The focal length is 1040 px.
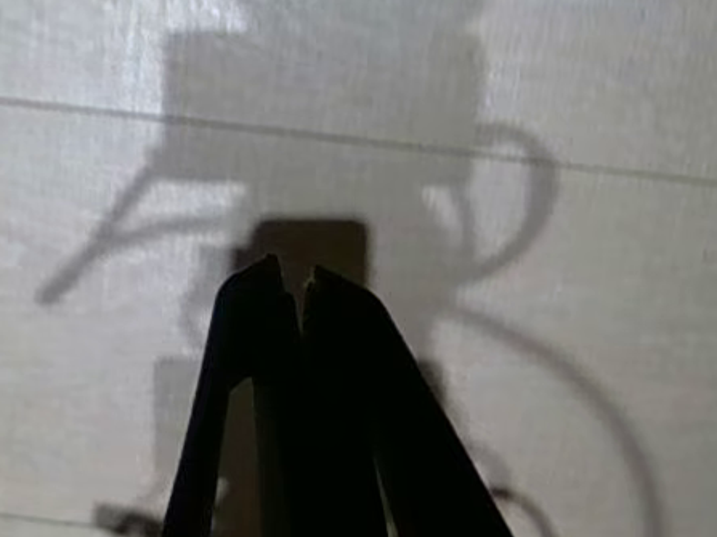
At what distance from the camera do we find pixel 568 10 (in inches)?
17.20

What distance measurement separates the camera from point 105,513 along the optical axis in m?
0.477

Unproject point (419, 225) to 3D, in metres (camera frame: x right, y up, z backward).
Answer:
(0.024, 0.018, -0.454)

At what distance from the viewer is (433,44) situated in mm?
436

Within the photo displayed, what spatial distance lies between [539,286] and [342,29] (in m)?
0.140

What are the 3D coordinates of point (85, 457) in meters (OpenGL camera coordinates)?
(-0.128, -0.088, -0.469)

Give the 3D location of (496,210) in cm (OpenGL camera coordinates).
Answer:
(5.7, 2.4, -45.5)

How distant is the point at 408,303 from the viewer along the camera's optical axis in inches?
18.22

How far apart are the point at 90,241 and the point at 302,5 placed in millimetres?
134

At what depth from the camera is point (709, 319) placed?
0.477m

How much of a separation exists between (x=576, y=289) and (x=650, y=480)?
0.102 meters

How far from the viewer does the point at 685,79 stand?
1.472 ft

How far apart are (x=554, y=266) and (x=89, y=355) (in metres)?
0.209

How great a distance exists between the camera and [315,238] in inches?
17.80

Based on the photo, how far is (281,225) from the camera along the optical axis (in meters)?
0.449

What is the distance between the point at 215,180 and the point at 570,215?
152mm

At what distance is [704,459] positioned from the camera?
0.495 m

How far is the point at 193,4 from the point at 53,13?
5.7 cm
